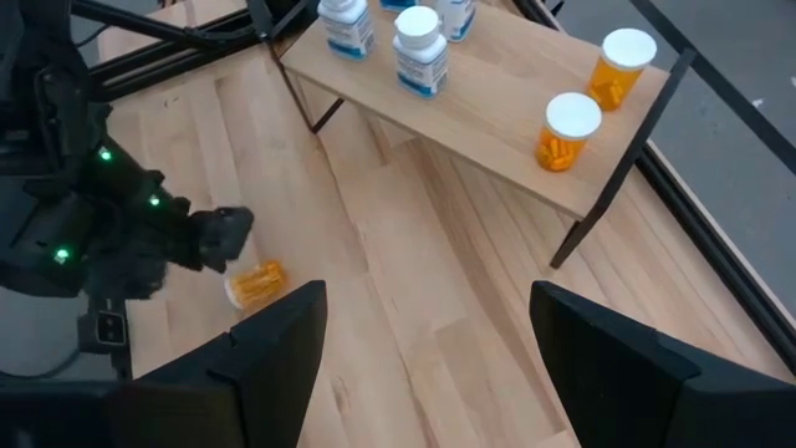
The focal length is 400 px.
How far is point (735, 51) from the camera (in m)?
1.572
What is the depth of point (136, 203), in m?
0.345
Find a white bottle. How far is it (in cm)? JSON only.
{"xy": [418, 42], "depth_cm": 37.8}
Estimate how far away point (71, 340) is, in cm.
52.4
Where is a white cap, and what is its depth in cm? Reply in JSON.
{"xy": [573, 113], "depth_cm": 33.9}
